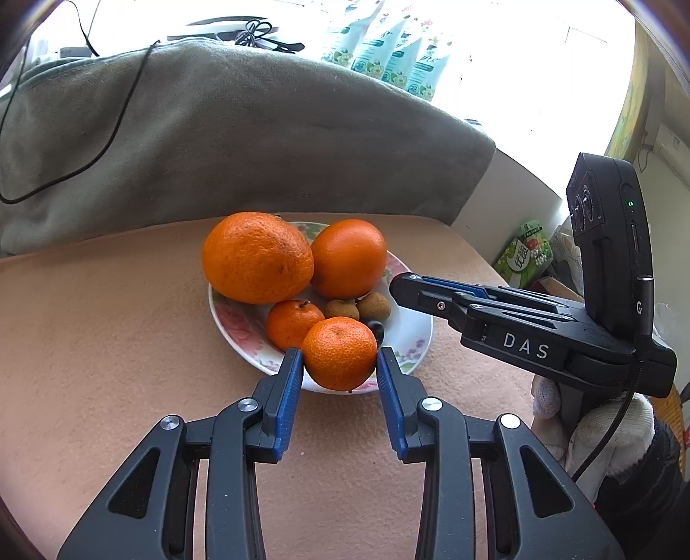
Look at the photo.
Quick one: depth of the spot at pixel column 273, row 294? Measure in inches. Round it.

6

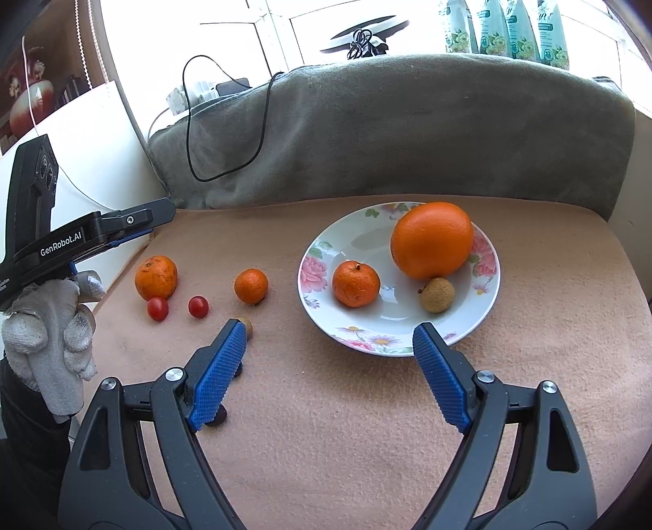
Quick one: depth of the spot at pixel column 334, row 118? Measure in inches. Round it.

10

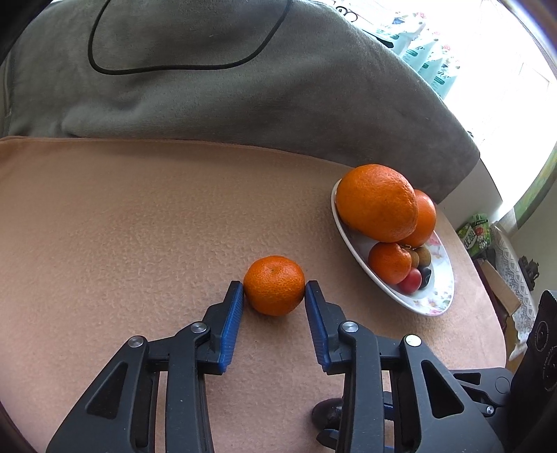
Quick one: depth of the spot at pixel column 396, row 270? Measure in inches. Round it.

6

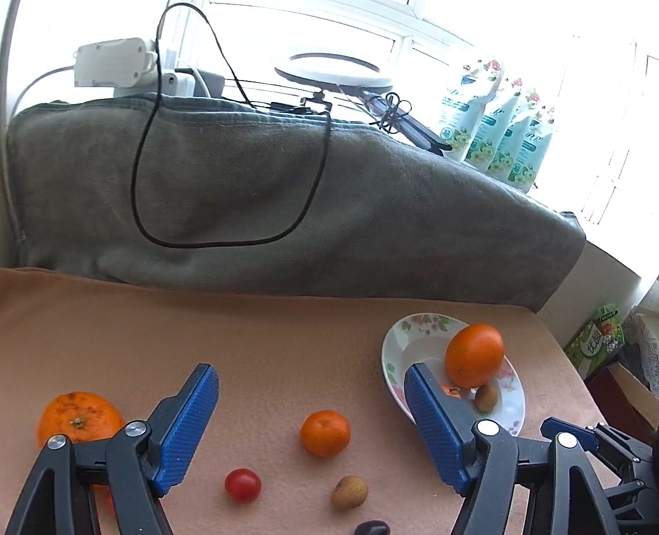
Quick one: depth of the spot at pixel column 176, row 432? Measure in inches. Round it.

3

